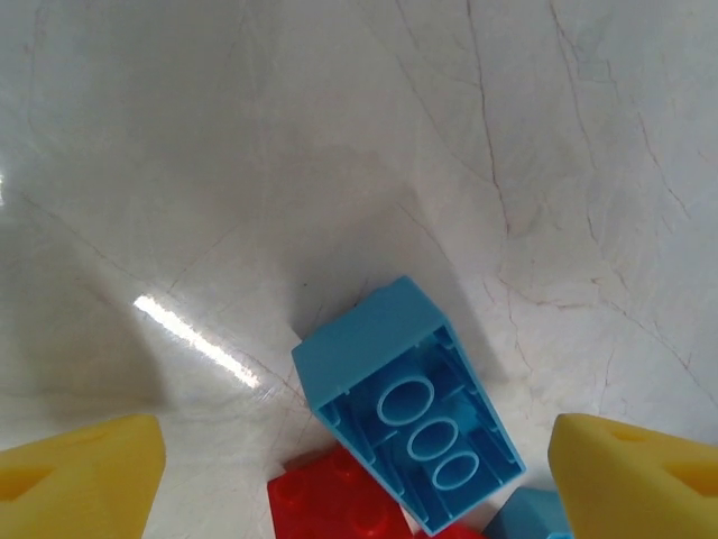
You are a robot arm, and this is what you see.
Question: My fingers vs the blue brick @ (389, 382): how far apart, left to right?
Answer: 0.007 m to the right

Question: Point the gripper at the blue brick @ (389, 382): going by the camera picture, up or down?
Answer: Up

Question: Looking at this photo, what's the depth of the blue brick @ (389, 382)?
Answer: 0.088 m

